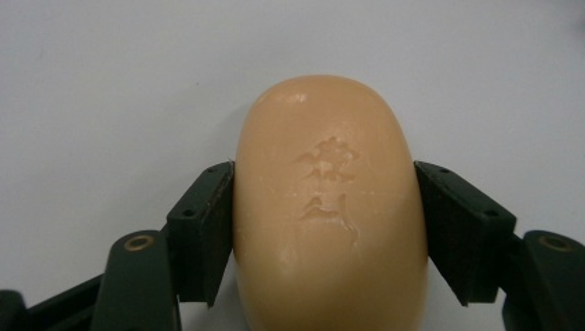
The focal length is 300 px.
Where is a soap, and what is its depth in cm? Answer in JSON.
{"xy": [330, 239], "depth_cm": 7.3}
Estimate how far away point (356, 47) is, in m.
0.151
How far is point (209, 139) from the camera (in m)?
0.129
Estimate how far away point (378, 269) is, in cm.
7.3
